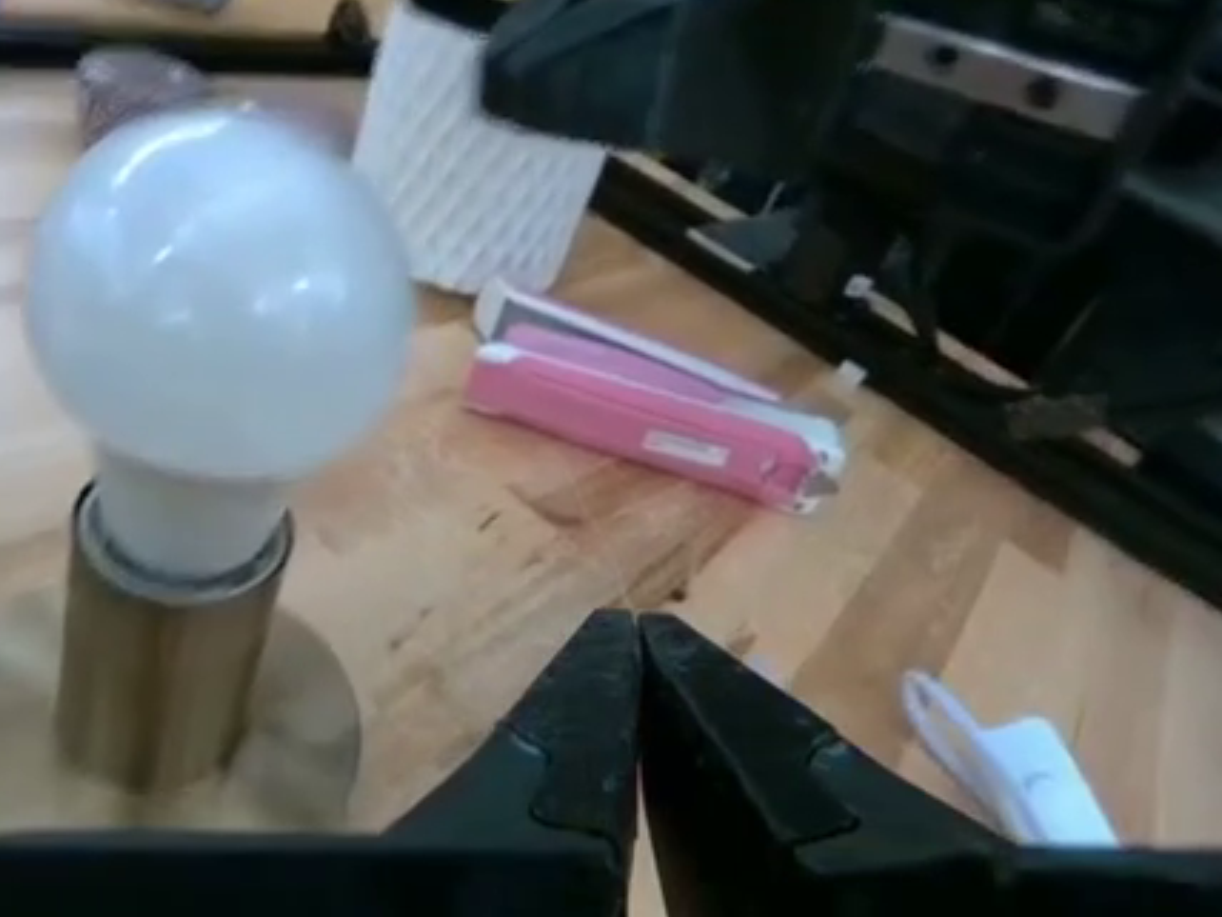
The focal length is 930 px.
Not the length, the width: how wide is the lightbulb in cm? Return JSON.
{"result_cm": 5.5}
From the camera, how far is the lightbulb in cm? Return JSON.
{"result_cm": 12.5}
